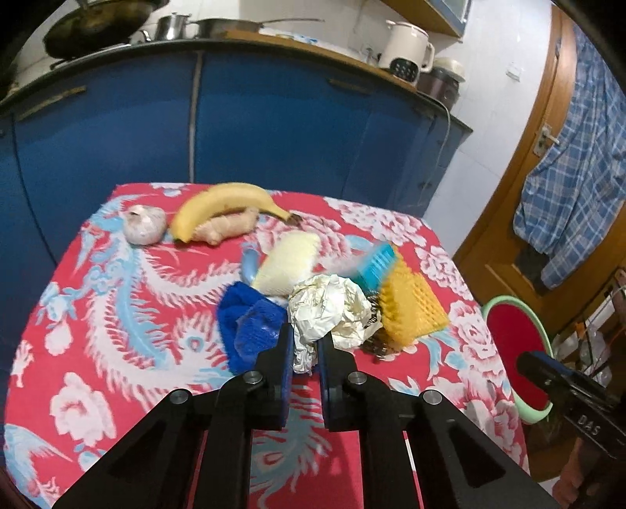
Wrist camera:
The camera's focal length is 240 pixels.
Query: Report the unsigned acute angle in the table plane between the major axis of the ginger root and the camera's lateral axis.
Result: 48 deg
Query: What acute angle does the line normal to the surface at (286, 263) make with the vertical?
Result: 21 deg
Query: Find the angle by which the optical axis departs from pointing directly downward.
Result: 50 deg
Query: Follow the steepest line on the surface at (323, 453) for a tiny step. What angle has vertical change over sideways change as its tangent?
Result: 0 deg
